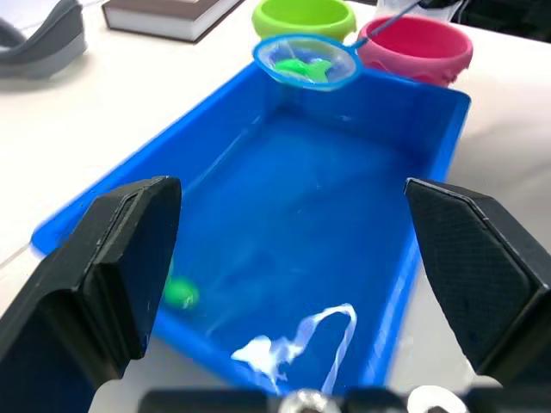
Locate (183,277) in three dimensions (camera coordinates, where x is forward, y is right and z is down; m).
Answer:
(0.236, -0.064, 0.050)

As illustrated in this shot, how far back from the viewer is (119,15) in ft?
1.738

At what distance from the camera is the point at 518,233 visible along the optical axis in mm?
63

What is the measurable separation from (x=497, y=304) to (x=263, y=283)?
0.598 feet

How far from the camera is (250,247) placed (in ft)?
0.834

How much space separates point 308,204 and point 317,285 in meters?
0.077

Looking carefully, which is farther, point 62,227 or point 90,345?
point 62,227

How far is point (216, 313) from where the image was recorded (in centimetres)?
22.1

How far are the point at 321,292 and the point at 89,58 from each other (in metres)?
0.489

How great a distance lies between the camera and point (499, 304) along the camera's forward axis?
0.061 m

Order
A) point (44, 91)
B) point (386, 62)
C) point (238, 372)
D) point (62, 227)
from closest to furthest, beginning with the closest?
point (238, 372) < point (62, 227) < point (386, 62) < point (44, 91)

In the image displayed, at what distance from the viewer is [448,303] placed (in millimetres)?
77

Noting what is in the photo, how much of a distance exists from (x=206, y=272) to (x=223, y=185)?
89 mm

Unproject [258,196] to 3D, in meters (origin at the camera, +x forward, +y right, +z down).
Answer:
(0.291, -0.014, -0.008)

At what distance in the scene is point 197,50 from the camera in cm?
50.9

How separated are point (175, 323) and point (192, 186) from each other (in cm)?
15.7

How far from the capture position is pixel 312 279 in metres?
0.235

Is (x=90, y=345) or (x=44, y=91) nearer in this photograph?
(x=90, y=345)

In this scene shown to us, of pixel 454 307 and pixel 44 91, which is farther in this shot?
pixel 44 91

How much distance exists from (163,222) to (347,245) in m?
0.195

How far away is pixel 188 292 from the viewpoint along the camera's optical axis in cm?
22.8

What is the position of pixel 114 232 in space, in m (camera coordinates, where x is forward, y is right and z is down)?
(0.061, -0.029, 0.005)

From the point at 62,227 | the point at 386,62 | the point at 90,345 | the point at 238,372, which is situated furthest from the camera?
the point at 386,62
